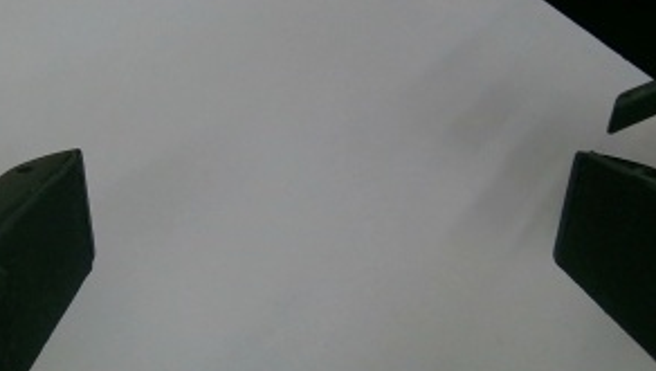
From where the camera sits, does point (x=30, y=340) lie nearer than point (x=32, y=129)?
Yes
Tell me the distance from the viewpoint to point (x=329, y=198).
11.8 inches
I want the one farther from the camera, point (x=452, y=131) or point (x=333, y=181).
Point (x=452, y=131)
